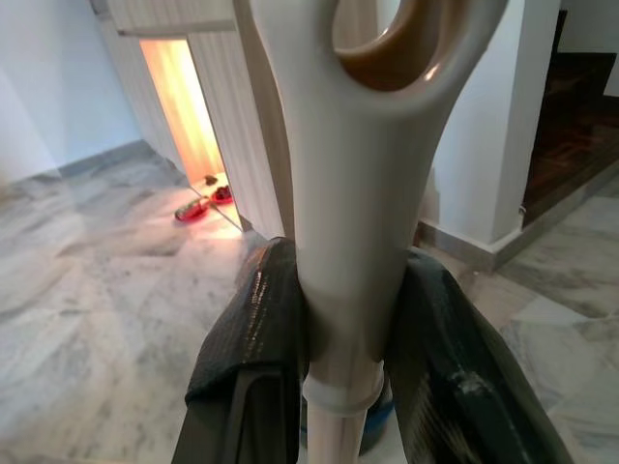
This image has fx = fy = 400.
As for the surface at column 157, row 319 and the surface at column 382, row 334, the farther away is the surface at column 157, row 319.
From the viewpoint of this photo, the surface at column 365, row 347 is 3 inches away.
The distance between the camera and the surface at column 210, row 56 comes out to 43 inches.
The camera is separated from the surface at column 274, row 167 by 44 inches.
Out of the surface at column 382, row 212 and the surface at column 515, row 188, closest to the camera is the surface at column 382, row 212.
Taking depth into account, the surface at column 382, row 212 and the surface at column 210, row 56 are 47 inches apart.
